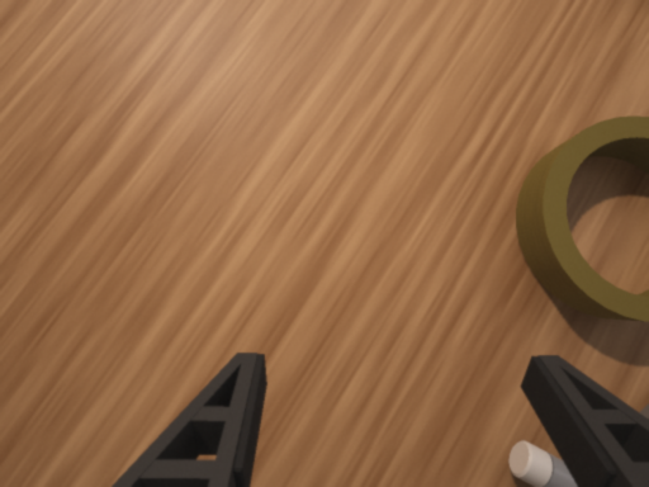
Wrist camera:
From the camera, how far is the surface at x=525, y=453? -> The estimated depth of the surface at x=525, y=453 from the camera is 0.168 metres.
Range to the surface at x=180, y=207? -> From where the picture was taken, the surface at x=180, y=207 is about 0.194 metres away.
For this photo, is the surface at x=430, y=64 or the surface at x=511, y=439 closer to the camera? -> When the surface at x=430, y=64 and the surface at x=511, y=439 are compared by distance to the camera, the closer is the surface at x=511, y=439.
Find the distance between the surface at x=328, y=258 and the camera. -> The camera's distance to the surface at x=328, y=258 comes out to 0.191 metres.
